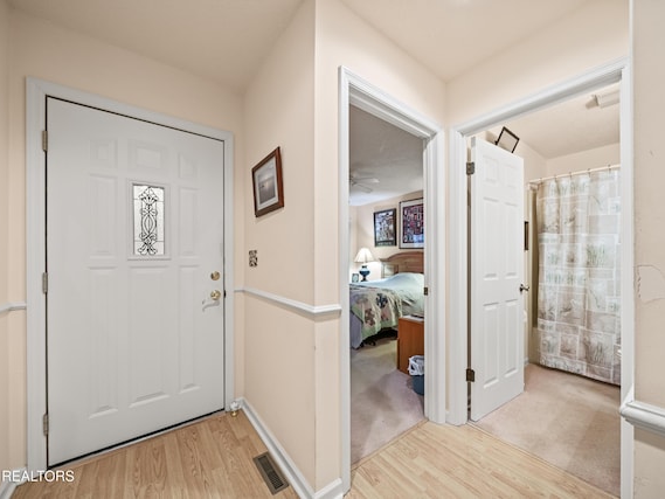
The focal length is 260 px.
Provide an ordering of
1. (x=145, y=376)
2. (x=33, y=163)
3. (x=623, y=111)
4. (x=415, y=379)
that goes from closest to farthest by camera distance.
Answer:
(x=623, y=111) → (x=33, y=163) → (x=145, y=376) → (x=415, y=379)

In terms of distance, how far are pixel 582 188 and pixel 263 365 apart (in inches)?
131

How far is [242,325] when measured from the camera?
208 centimetres

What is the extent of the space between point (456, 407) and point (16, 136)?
2997 millimetres

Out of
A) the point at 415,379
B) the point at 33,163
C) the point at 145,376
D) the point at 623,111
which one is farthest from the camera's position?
the point at 415,379

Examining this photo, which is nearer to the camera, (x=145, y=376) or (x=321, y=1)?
(x=321, y=1)

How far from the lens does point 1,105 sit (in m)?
1.33

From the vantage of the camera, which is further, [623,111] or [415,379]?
[415,379]

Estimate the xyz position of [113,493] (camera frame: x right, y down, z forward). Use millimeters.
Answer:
(-1056, 1187, 1331)

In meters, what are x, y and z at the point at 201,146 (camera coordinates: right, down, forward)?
(-0.92, -0.73, 1.92)

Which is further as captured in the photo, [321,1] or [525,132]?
[525,132]

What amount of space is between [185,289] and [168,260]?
0.73ft

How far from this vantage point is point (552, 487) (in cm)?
131

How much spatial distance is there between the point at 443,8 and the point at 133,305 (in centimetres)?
241

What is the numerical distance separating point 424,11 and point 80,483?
2.97 meters

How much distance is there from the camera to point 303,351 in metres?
1.32

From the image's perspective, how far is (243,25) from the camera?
4.82 feet

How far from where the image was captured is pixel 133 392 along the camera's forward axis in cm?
169

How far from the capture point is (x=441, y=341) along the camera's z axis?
1.79 meters

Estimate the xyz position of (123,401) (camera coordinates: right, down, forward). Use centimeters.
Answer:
(-126, 92, 166)

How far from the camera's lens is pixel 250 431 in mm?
1765

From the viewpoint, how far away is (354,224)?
623cm

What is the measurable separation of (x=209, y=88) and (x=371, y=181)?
2.70 meters
